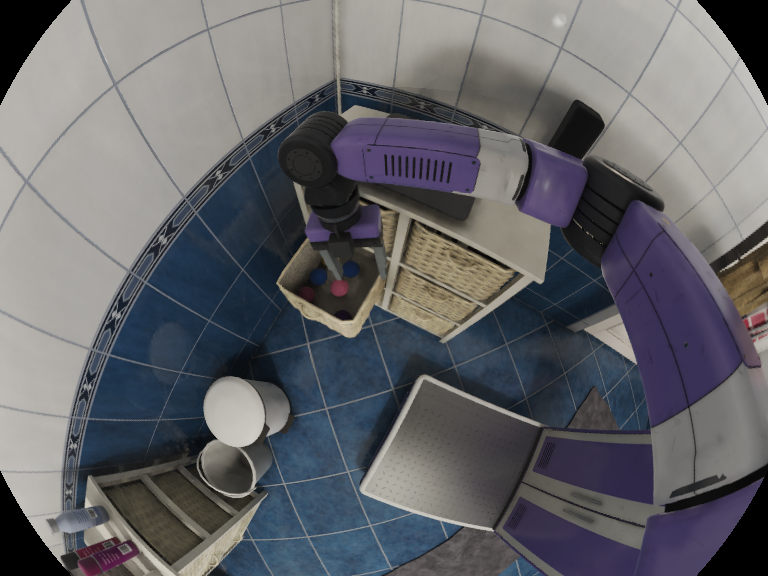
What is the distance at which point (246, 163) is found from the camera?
1.773 ft

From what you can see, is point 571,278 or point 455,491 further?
point 571,278

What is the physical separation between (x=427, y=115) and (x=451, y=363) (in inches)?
39.17

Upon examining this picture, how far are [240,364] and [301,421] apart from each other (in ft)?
1.182

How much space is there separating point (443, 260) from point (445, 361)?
0.653m

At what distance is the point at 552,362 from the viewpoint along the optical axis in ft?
3.680

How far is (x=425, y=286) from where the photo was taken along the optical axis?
0.771 meters

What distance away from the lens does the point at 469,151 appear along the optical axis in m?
0.203

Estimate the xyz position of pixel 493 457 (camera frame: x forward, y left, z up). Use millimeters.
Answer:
(773, -422, -653)

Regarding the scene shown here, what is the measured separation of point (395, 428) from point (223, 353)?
27.07 inches

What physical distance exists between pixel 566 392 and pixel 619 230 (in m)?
1.348

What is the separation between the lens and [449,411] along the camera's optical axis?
2.768 ft

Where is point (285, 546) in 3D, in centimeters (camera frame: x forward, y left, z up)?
(68.7, 45.8, -120.1)

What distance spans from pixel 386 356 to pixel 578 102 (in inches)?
43.65

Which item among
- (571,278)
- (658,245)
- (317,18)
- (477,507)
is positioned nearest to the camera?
(658,245)

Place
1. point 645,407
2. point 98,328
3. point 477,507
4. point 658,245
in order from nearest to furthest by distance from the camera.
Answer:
point 658,245 < point 98,328 < point 477,507 < point 645,407

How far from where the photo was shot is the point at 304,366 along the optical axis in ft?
3.451

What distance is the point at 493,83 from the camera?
18.67 inches

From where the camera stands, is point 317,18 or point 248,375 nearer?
point 317,18

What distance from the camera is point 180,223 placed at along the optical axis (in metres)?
0.434

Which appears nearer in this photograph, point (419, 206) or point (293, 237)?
point (419, 206)

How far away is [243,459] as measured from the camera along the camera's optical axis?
84.9cm

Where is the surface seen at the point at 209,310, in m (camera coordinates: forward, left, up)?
(0.654, 0.532, -0.069)
